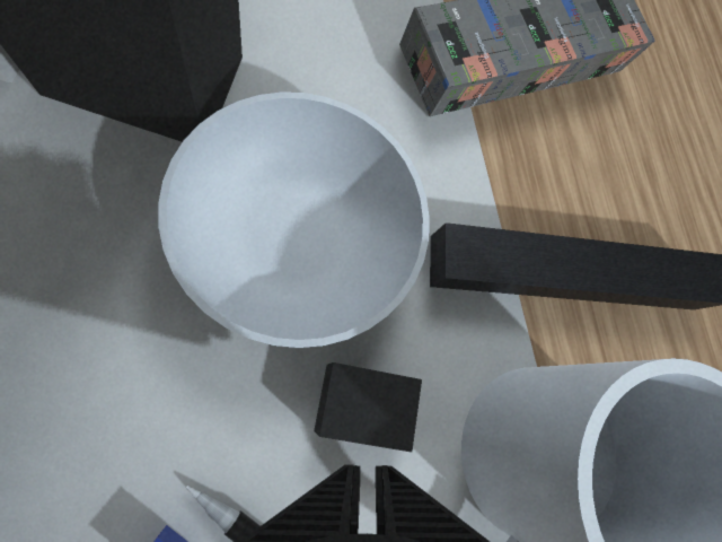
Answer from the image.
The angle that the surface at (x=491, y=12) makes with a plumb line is 90 degrees.
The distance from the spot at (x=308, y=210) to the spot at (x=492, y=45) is 12.7cm.
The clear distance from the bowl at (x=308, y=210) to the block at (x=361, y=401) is 0.9cm.
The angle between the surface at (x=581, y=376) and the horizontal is 90 degrees.
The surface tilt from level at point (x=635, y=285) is 0 degrees.
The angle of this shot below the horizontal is 72 degrees.
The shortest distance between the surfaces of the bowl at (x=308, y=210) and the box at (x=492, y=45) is 4.5cm.
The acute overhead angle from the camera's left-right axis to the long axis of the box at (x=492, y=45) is 20 degrees.
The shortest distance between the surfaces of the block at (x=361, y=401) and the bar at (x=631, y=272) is 4.7cm.
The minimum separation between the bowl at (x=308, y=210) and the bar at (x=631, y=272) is 1.4cm.
